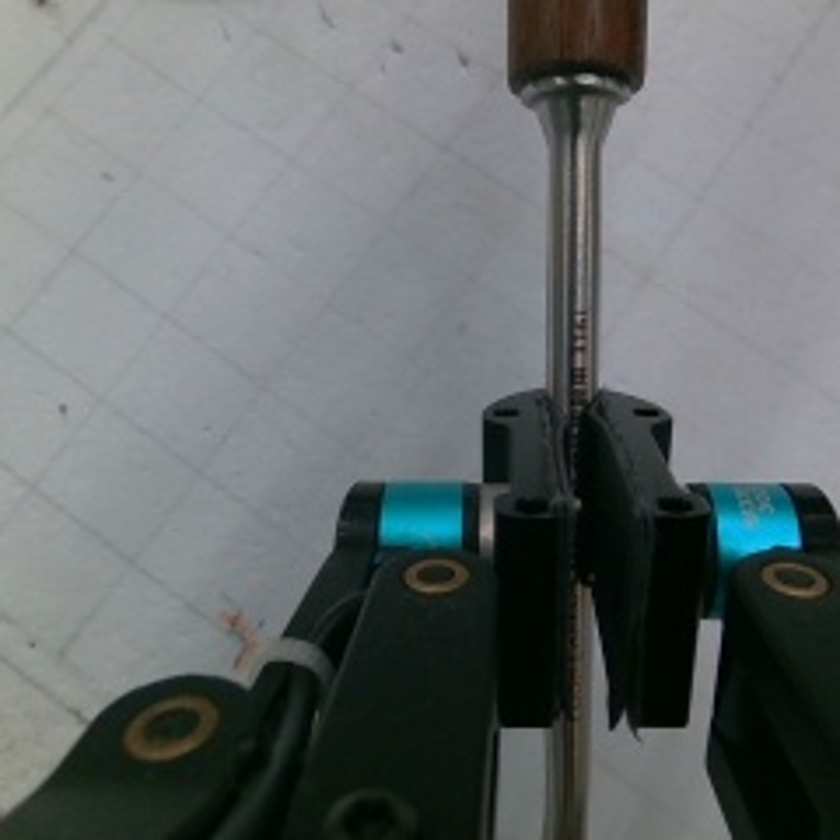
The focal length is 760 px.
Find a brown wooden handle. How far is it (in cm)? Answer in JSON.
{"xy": [572, 36], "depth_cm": 8.5}
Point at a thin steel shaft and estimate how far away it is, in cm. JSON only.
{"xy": [575, 99], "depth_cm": 8.7}
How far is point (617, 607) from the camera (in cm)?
8.1
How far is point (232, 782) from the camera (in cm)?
5.1
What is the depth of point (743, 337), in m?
0.146
